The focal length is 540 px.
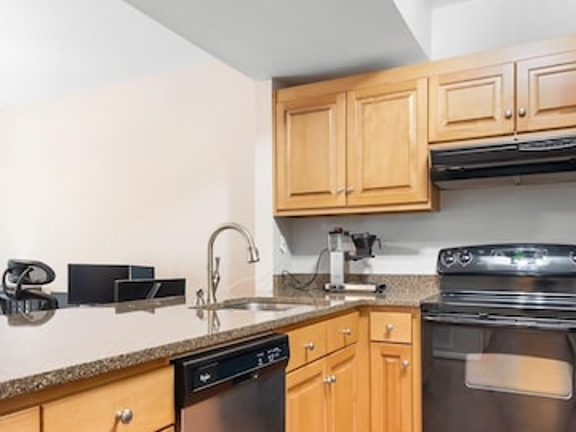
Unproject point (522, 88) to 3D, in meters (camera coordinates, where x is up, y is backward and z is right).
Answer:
(0.58, -2.74, 1.06)

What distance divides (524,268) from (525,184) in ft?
1.43

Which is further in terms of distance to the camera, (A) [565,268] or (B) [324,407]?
(A) [565,268]

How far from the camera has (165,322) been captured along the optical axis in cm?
162

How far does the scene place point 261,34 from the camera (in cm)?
267

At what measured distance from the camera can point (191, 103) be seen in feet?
13.4

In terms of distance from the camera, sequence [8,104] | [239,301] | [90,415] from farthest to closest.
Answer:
1. [8,104]
2. [239,301]
3. [90,415]

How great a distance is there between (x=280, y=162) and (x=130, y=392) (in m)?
2.20

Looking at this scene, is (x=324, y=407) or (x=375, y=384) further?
(x=375, y=384)

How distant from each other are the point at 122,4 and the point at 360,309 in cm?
211

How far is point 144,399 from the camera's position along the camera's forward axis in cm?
117

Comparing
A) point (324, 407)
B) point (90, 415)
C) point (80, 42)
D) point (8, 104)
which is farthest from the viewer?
point (8, 104)

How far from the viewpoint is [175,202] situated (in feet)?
13.4

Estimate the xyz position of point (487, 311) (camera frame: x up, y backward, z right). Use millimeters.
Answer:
(-413, -2431, 834)

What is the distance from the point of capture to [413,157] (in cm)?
291

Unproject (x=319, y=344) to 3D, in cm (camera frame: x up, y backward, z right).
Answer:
(-50, -211, 11)

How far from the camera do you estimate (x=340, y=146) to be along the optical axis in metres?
3.06

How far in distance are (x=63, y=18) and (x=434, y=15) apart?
2.13 metres

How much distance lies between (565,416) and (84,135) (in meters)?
3.90

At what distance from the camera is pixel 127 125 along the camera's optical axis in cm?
431

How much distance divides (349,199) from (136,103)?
7.06 ft

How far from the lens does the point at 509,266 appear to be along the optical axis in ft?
9.40

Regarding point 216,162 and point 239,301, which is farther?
point 216,162
